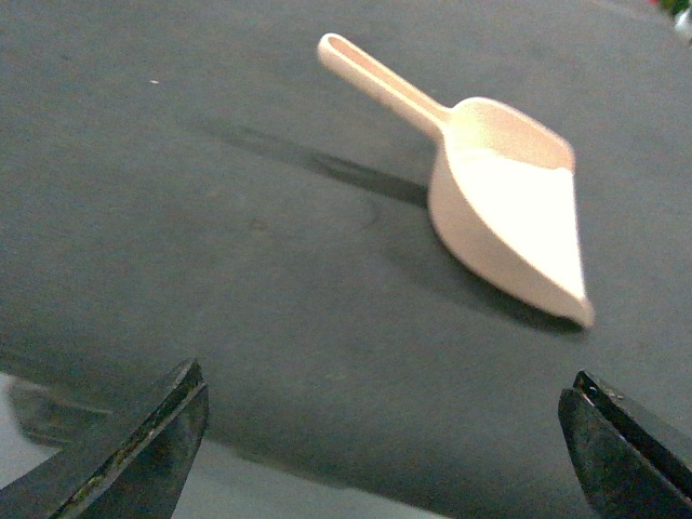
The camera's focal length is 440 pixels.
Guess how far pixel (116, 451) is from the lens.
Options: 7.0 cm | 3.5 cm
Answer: 7.0 cm
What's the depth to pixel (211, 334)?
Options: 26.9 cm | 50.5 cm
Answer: 26.9 cm
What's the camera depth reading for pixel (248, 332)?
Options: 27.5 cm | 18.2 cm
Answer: 27.5 cm
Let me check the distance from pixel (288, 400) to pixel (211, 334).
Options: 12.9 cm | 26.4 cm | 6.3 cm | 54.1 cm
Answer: 6.3 cm
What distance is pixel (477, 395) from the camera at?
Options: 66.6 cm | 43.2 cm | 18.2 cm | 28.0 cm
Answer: 28.0 cm
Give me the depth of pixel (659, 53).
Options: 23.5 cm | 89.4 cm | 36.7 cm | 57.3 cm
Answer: 89.4 cm
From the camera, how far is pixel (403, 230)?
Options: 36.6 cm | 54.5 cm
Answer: 36.6 cm
